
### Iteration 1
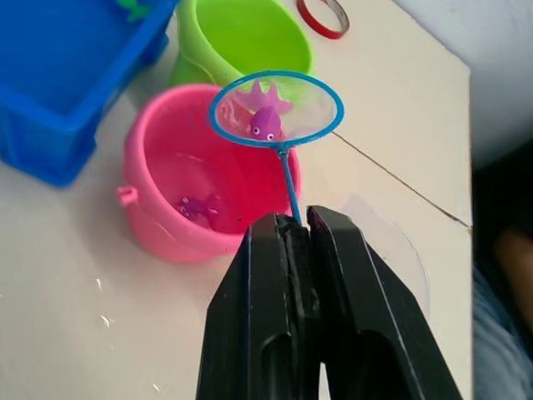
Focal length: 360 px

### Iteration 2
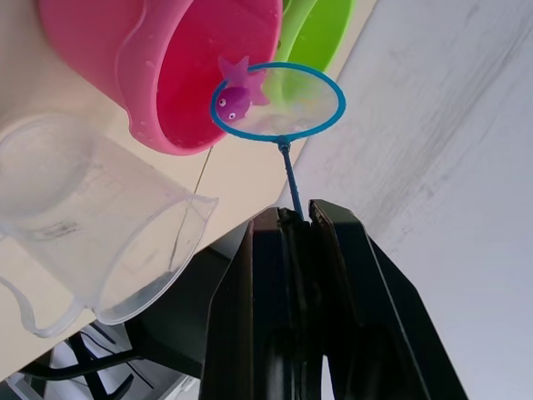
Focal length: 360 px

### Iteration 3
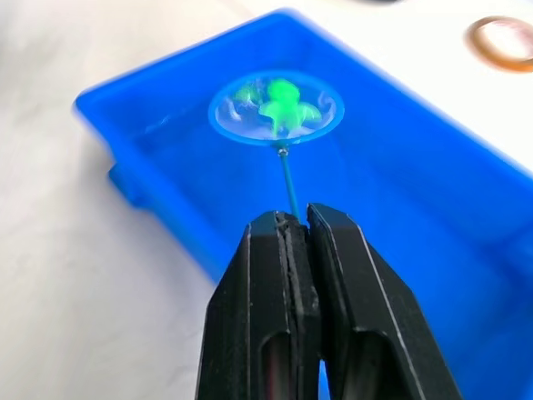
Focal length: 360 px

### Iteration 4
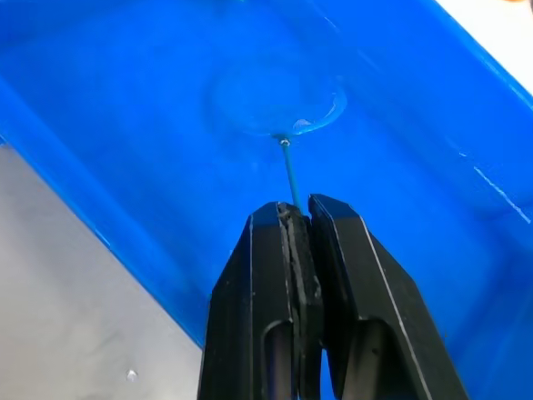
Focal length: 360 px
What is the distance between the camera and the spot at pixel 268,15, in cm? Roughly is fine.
Approx. 23 centimetres
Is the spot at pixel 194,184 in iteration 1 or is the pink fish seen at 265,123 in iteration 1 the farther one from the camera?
The spot at pixel 194,184 in iteration 1
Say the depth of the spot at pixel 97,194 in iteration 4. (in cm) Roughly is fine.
Approx. 11 centimetres
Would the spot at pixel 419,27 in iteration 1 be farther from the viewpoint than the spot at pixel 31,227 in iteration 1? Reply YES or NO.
YES
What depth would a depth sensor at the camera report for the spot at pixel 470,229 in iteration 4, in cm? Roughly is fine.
Approx. 22 centimetres
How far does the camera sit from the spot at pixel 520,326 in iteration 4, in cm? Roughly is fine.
Approx. 18 centimetres
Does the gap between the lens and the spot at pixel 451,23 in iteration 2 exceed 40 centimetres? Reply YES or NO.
YES
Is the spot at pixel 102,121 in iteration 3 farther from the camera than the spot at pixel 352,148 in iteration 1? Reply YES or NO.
NO
